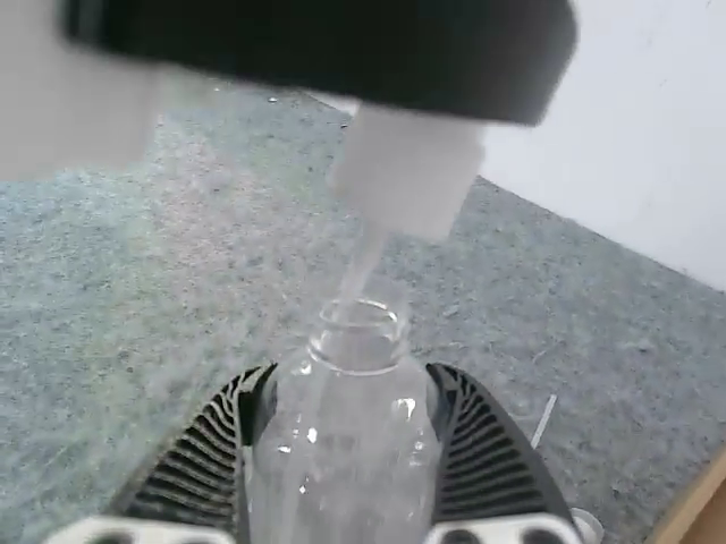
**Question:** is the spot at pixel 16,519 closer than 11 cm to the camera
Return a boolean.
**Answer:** false

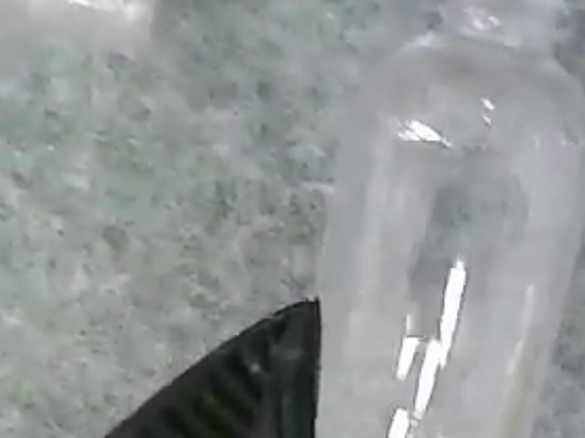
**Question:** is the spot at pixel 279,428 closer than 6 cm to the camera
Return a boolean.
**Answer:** false

